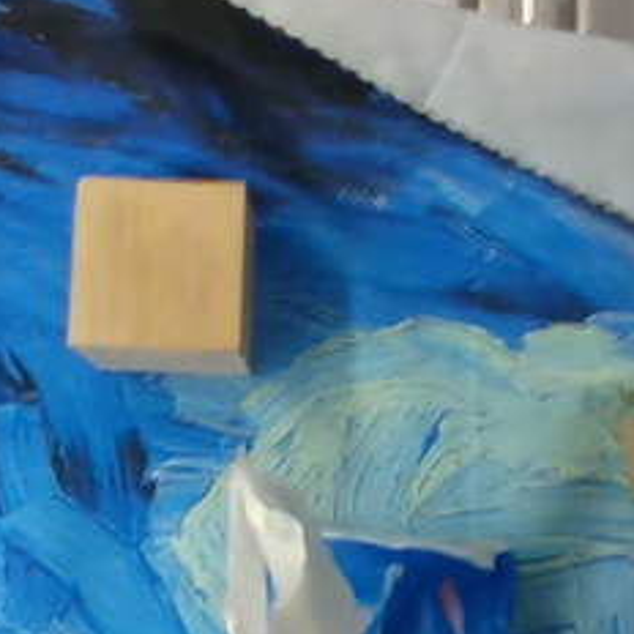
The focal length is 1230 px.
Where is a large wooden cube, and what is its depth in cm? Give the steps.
Position in the image: (165, 230)
Edges: (73, 273), (250, 278)
Size in pixels = sqrt((250 - 73)^2 + (278 - 273)^2) = 177 px
Actual size ≈ 6.0 cm
Distance from the camera = focal length * actual size / size in pixels = 1230 * 6.0 / 177 = 41.7 cm
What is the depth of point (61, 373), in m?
0.467
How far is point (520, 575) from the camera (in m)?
0.455
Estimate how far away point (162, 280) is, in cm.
41.7
